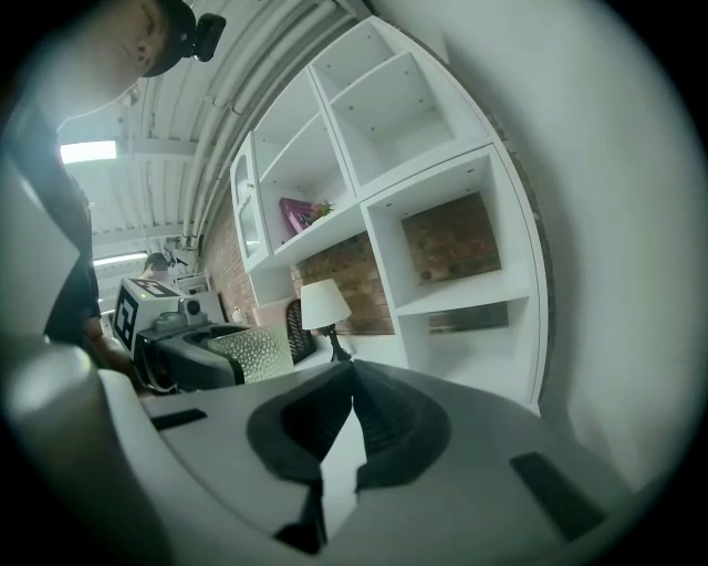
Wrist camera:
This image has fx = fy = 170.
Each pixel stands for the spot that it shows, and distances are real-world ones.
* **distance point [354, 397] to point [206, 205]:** 265.8 centimeters
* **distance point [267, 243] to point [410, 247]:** 54.0 centimeters
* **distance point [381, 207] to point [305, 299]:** 46.4 centimeters
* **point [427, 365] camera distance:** 45.3 centimeters
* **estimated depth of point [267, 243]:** 57.8 centimeters
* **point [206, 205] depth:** 162.7 centimeters
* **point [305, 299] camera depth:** 66.0 centimeters
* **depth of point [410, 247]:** 60.4 centimeters
